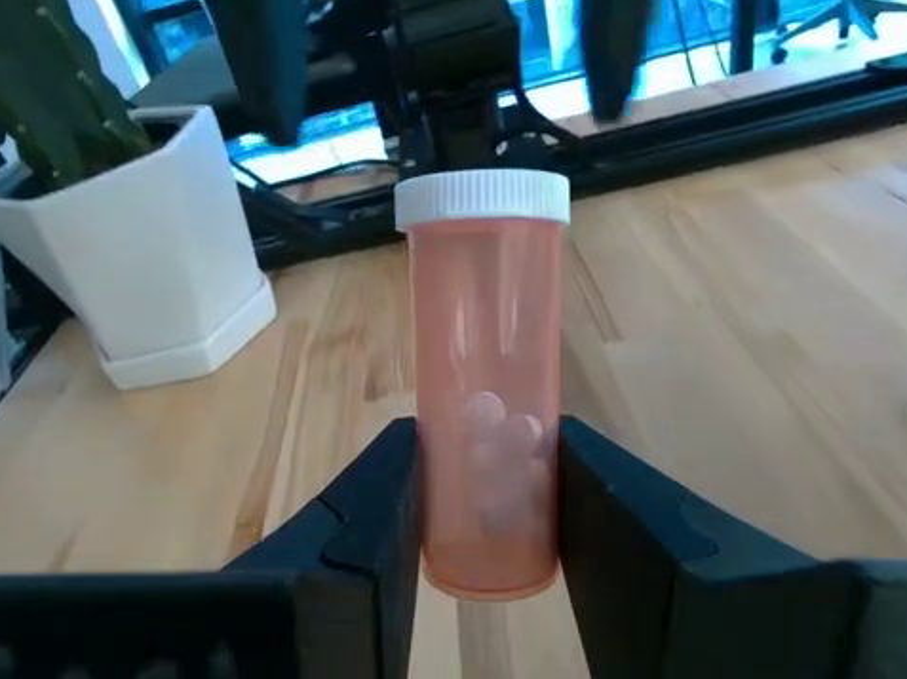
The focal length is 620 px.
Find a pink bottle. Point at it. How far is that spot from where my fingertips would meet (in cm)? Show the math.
Where the fingertips would meet: pixel (491, 442), depth ≈ 10.9 cm
Pink bottle: pixel (483, 219), depth ≈ 8.7 cm
Ahead = object depth − fingertip depth = 8.7 − 10.9 = -2.2 cm
Right of the fingertips ≈ -0.3 cm
Down from the fingertips ≈ -3.5 cm
Distance = √(ahead² + right² + down²) = √((-2.2)² + (-0.3)² + (-3.5)²) = 4.1 cm
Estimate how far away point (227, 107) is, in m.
0.79
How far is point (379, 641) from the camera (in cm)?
6.4
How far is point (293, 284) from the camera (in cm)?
46.7
